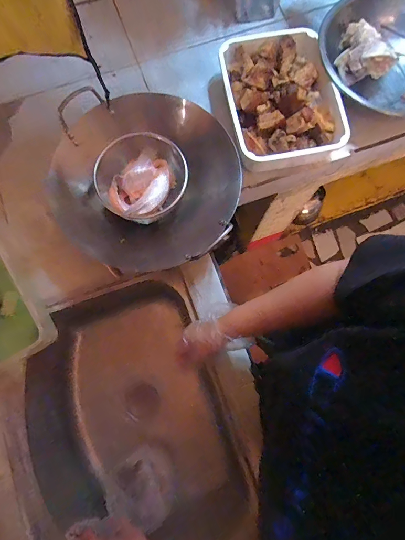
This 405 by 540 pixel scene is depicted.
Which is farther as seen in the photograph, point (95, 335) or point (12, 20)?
point (95, 335)

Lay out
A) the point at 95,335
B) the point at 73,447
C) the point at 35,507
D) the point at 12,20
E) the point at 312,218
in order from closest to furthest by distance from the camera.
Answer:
the point at 12,20 → the point at 35,507 → the point at 73,447 → the point at 95,335 → the point at 312,218

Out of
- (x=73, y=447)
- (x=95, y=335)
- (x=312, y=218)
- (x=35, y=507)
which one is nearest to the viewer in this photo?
(x=35, y=507)

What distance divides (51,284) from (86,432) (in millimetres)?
379

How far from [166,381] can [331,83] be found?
81.5cm

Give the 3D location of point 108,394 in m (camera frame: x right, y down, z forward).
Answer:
(-0.245, 0.325, 0.846)

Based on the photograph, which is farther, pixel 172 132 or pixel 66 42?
pixel 172 132

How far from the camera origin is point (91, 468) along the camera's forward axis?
746 mm

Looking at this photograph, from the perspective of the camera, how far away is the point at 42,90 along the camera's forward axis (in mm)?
809

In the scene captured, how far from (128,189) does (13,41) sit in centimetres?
29.5

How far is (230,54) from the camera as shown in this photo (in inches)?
28.69

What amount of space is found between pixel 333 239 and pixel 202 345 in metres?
1.193

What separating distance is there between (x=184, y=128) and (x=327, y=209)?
3.610ft

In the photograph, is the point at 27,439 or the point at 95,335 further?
the point at 95,335

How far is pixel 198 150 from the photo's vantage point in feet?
2.141

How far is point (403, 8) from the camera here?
0.746m

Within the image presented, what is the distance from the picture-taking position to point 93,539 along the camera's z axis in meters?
0.586

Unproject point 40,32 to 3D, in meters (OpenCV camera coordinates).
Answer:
(-0.228, -0.335, 0.456)

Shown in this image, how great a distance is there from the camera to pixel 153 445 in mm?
798

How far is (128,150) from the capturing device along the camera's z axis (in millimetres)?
664

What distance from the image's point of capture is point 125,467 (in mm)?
762

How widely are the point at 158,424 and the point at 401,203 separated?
147.3 centimetres

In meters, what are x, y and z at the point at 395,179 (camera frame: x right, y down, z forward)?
(0.906, -0.427, 1.518)
